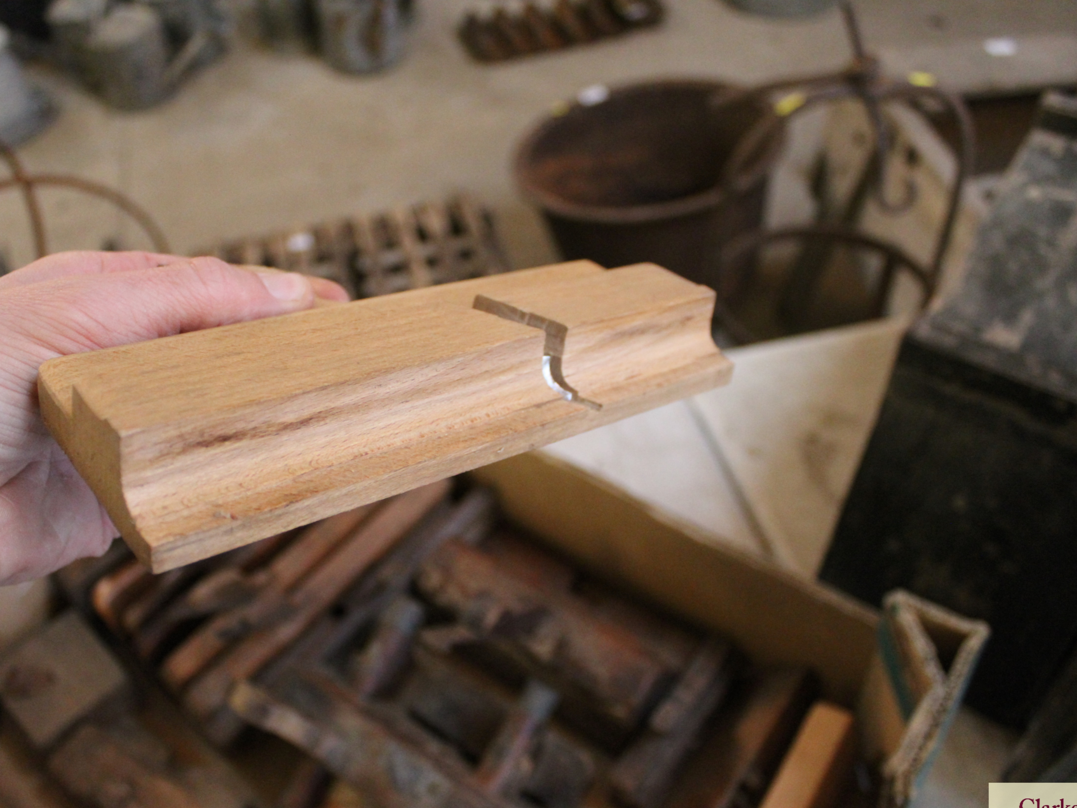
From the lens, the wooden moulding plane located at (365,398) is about 13 in away.
